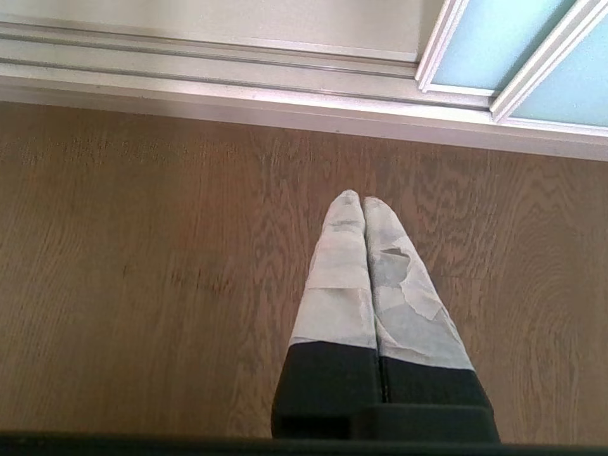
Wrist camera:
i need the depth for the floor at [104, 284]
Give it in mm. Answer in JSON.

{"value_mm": 621}

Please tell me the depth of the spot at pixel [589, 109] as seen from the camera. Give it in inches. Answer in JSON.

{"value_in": 20.5}

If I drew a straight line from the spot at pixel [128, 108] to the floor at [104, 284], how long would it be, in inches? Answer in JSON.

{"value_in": 10.9}

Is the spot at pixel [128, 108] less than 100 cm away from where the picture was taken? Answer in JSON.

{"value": true}

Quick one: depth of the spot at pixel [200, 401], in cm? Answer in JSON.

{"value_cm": 58.4}

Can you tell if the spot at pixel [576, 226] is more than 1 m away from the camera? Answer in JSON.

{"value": false}

